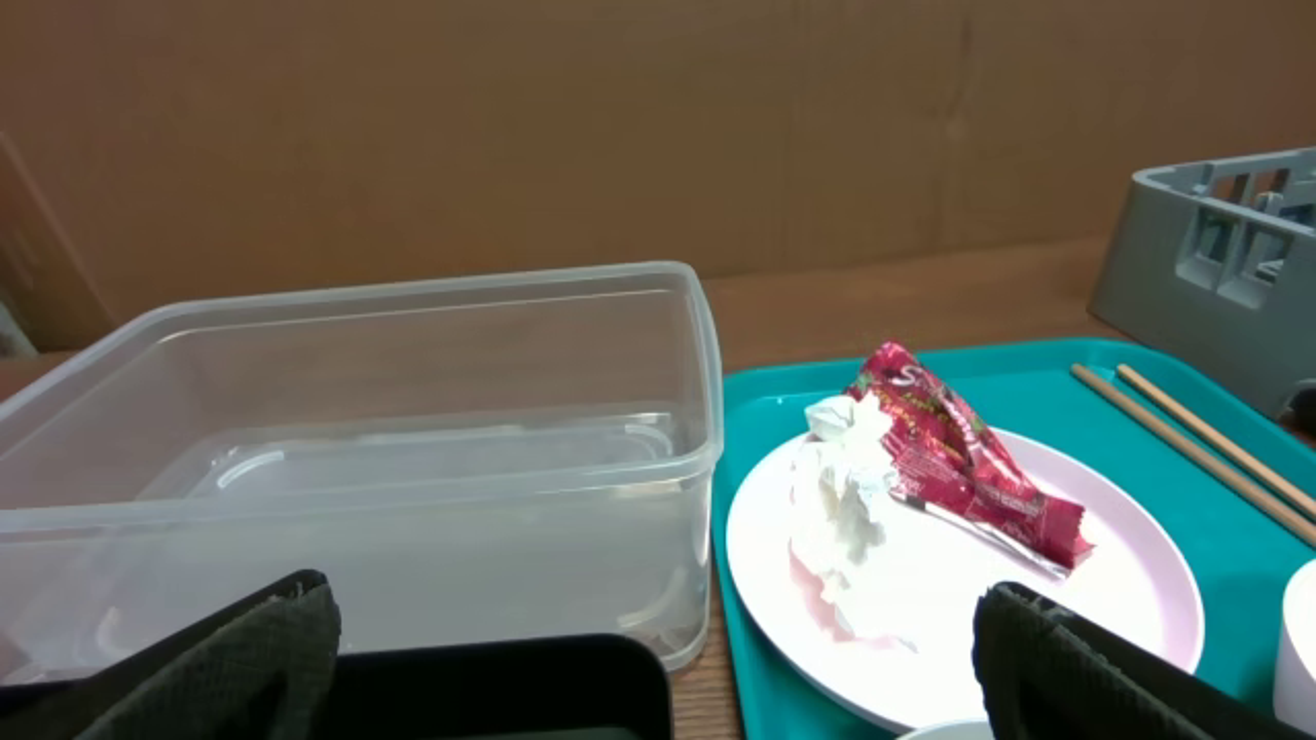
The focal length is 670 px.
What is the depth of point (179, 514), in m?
0.220
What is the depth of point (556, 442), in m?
0.403
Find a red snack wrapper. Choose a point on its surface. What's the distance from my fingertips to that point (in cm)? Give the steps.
Where the fingertips would meet: pixel (653, 609), depth ≈ 9.5 cm
Red snack wrapper: pixel (961, 475), depth ≈ 32.2 cm
Ahead = object depth - fingertip depth = 32.2 - 9.5 = 22.7 cm
Right of the fingertips ≈ 14.7 cm
Down from the fingertips ≈ 1.6 cm
Distance = sqrt(ahead^2 + right^2 + down^2) = sqrt(22.7^2 + 14.7^2 + 1.6^2) = 27.1 cm
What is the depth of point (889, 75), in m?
0.547
